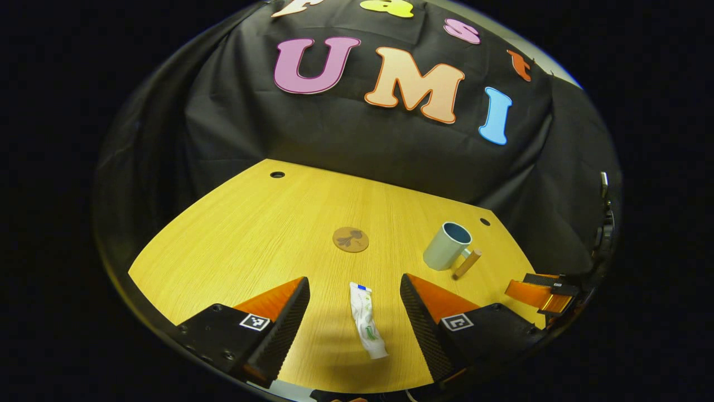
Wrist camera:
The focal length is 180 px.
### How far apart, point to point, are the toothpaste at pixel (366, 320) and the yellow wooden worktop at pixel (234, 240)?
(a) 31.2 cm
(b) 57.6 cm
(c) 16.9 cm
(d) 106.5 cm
(a) 31.2 cm

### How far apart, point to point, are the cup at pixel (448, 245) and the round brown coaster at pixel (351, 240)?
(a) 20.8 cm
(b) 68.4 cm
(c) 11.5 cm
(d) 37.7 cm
(a) 20.8 cm

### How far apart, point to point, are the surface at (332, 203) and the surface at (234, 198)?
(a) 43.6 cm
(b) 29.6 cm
(b) 29.6 cm

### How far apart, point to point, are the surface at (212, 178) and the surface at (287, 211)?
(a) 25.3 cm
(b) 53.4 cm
(b) 53.4 cm

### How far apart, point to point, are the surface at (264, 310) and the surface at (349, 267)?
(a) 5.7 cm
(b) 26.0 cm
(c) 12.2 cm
(b) 26.0 cm

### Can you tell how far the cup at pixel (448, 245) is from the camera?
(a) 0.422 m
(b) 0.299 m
(b) 0.299 m

